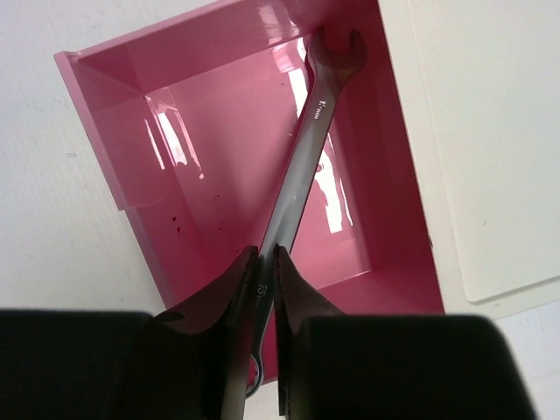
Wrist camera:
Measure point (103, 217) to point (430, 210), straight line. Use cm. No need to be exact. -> 25 cm
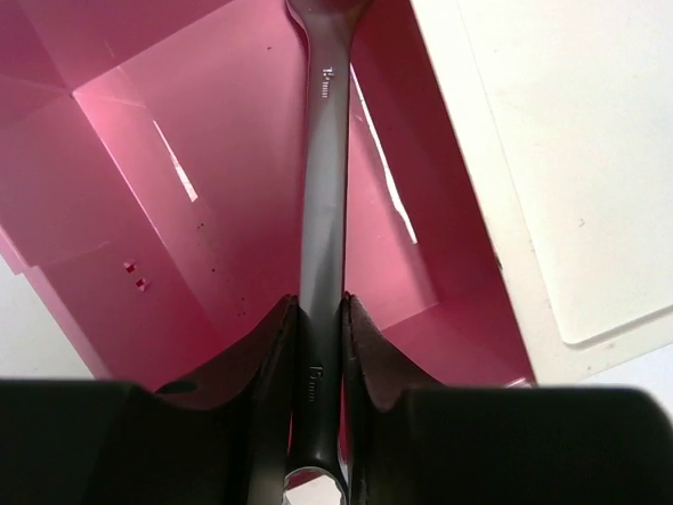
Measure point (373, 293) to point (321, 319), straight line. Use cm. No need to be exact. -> 7 cm
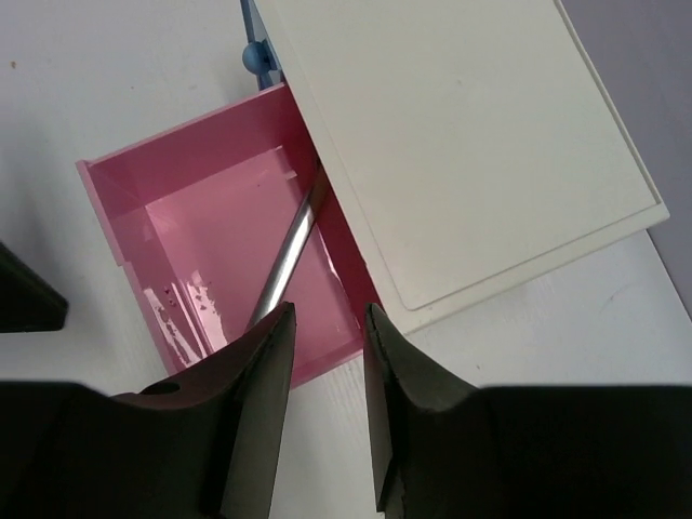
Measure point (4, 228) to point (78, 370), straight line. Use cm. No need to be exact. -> 13 cm
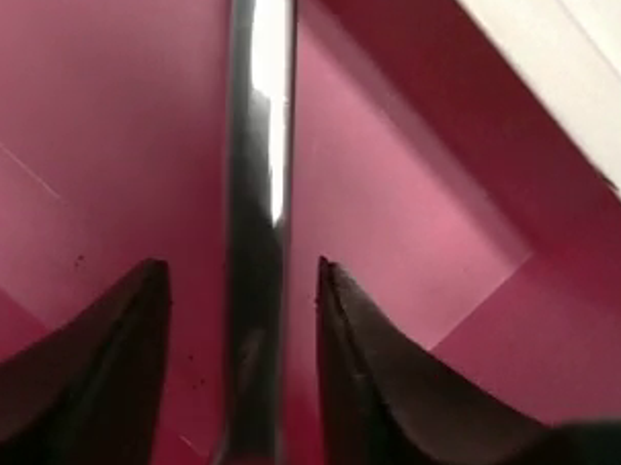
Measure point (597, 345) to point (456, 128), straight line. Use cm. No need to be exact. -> 6 cm
